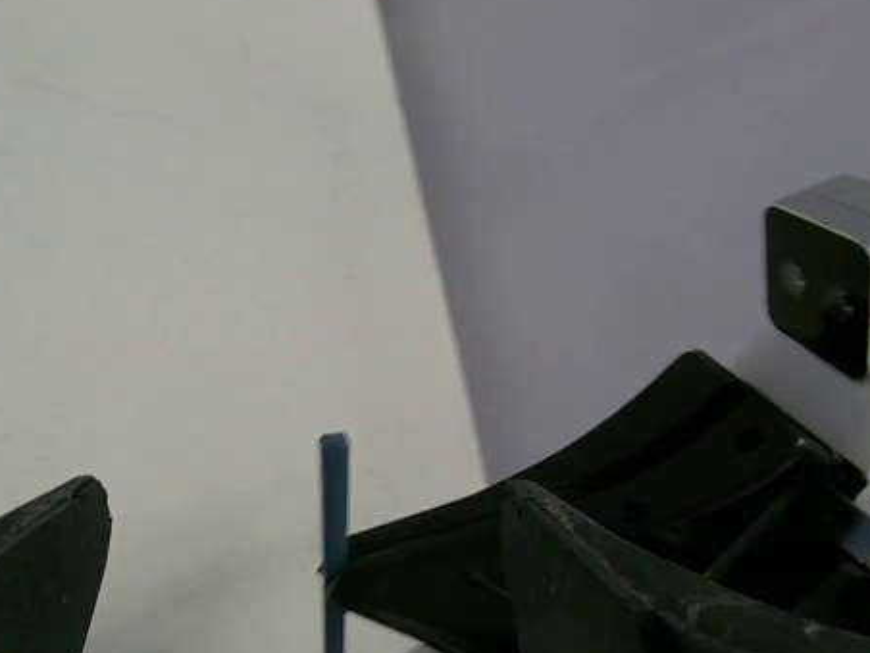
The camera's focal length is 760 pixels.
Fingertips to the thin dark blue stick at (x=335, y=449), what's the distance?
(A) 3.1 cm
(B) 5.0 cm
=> (A)
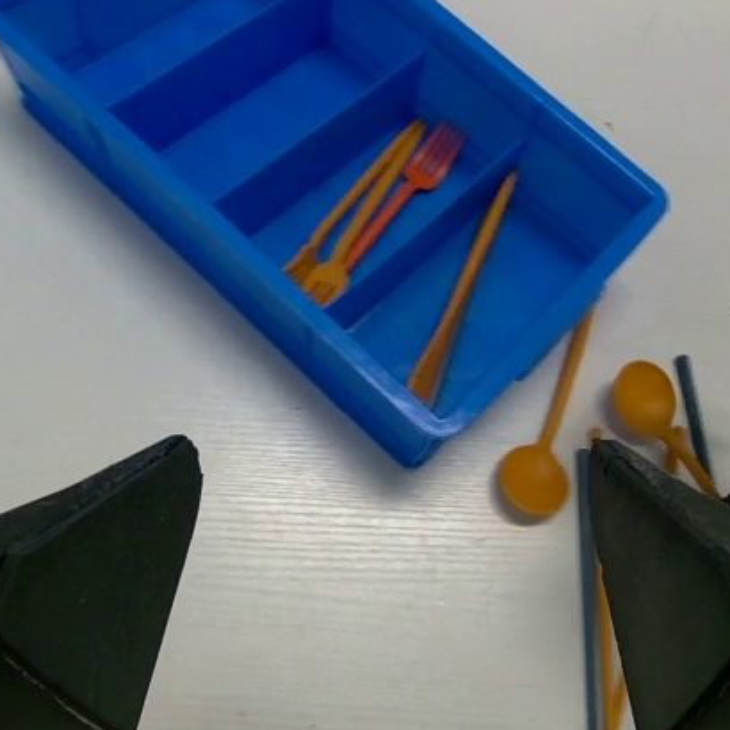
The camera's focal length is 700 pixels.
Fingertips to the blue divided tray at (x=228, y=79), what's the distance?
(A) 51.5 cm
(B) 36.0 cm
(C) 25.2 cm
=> (B)
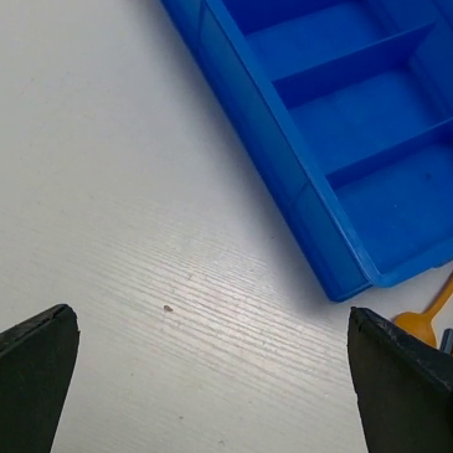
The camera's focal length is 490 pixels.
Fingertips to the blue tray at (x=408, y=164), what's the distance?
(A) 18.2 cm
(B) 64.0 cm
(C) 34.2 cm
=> (C)
